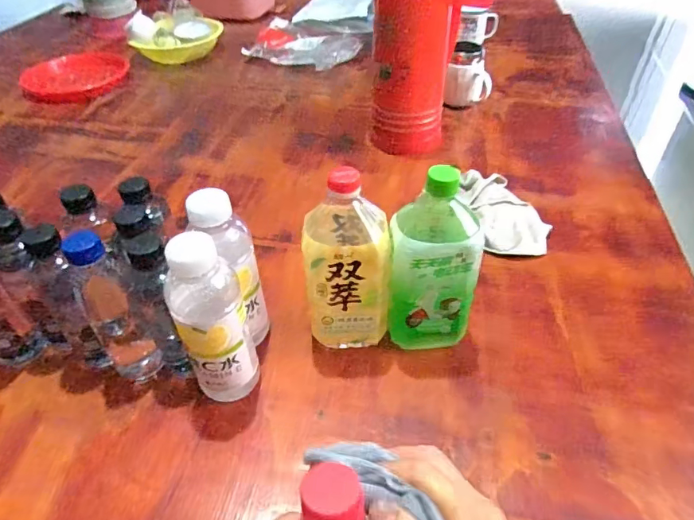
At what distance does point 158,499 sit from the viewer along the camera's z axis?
1.408ft

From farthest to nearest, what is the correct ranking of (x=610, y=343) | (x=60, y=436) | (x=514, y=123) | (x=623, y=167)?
(x=514, y=123) > (x=623, y=167) > (x=610, y=343) > (x=60, y=436)

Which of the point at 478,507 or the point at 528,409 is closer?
the point at 478,507

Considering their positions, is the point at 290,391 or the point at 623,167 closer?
the point at 290,391

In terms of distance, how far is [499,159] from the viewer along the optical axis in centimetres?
85.6

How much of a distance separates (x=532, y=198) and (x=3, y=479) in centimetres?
77.3

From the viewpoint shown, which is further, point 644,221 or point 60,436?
point 644,221

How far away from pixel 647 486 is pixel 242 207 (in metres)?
0.623

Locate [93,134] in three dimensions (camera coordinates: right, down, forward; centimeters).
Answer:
(-54.0, -26.7, 100.9)

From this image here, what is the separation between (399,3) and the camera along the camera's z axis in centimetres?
75.1

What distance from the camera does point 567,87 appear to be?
3.475 feet

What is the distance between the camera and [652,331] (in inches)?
21.50

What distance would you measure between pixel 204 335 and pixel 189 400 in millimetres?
123

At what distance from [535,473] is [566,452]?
1.54 inches

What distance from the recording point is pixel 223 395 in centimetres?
49.6

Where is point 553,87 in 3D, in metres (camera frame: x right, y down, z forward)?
(0.463, -0.388, 1.062)

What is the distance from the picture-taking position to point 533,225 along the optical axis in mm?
678

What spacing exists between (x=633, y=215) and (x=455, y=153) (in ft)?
1.003

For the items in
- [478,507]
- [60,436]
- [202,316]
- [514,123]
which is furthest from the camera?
[514,123]

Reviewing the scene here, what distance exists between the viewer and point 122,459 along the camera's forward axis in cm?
45.9

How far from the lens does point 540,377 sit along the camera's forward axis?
0.514 metres

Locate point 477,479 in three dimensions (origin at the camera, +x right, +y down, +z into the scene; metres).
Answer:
(0.122, 0.206, 0.443)

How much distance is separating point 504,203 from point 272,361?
408 mm
